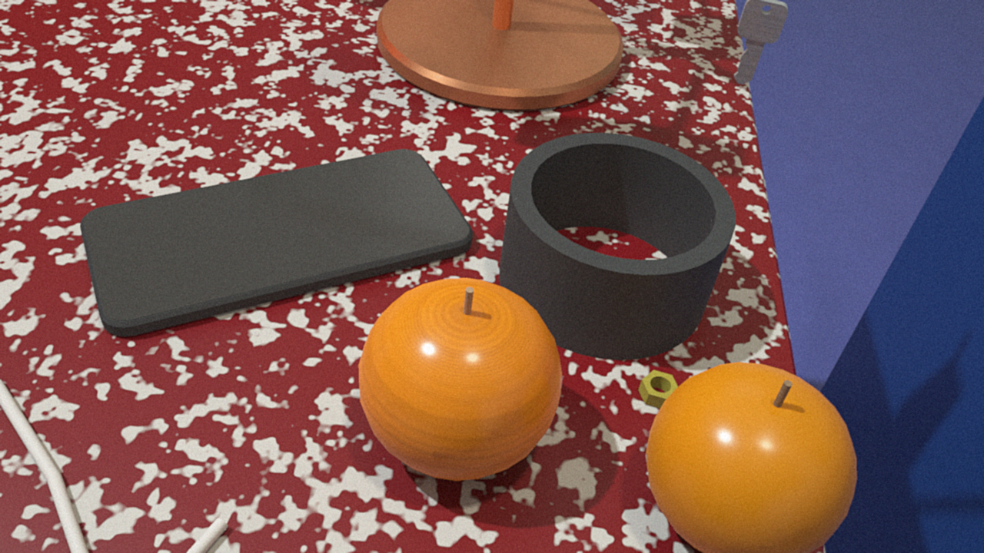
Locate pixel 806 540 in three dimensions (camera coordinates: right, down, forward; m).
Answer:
(0.094, 0.079, 0.261)

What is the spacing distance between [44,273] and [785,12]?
331 millimetres

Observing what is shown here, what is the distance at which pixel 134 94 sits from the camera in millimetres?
461

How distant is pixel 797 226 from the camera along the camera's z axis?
1877mm

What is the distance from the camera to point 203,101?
462mm

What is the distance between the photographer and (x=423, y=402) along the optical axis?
26.7 centimetres

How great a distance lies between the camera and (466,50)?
50.0cm

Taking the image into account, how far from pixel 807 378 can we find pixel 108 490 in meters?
1.445

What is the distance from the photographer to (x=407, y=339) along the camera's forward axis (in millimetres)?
274

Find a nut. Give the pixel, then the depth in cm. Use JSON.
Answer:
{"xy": [658, 382], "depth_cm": 34.5}

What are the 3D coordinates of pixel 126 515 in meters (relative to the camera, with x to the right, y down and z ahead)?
(-0.120, 0.078, 0.285)

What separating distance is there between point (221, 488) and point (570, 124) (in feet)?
0.907

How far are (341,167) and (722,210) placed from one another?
0.179 m

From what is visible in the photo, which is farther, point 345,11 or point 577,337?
point 345,11

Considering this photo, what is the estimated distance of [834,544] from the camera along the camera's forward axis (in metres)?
1.077

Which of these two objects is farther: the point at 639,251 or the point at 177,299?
the point at 639,251

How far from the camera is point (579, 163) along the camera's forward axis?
38.8 centimetres

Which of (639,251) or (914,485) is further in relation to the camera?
(914,485)
